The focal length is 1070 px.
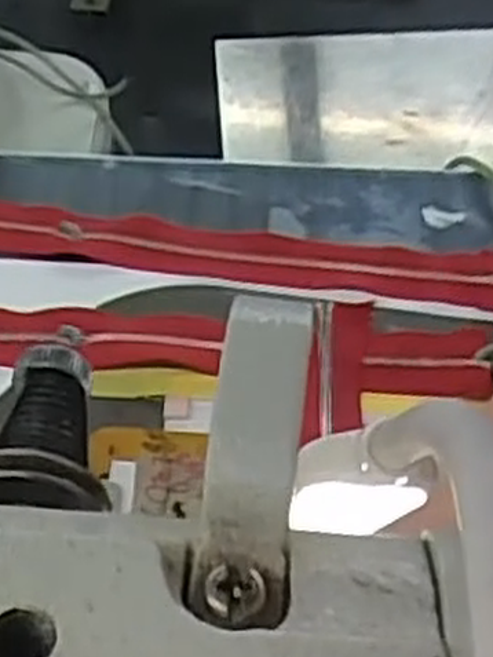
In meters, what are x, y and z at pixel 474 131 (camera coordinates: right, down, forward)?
(0.206, -0.178, 0.995)

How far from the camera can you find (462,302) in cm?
49.1

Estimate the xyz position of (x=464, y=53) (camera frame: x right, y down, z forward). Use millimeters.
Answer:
(210, -266, 1067)

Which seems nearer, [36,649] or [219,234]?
[36,649]

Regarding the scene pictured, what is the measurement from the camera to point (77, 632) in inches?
4.20

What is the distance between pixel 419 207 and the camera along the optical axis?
53.1 cm

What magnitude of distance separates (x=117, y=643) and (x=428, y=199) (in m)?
0.451

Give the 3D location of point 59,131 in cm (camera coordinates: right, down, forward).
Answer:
(-13.4, -14.0, 77.2)

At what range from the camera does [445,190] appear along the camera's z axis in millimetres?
538

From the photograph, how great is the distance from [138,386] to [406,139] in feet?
2.004

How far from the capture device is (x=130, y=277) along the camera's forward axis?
1.632 ft

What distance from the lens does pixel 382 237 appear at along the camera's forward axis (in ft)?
1.702

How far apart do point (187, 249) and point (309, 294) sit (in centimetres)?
6.2

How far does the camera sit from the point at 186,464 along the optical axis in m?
0.423

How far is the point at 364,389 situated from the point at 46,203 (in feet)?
0.659

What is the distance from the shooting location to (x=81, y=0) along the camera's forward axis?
2.400m

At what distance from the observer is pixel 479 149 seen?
99.5 centimetres

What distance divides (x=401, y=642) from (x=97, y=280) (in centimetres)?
40.7
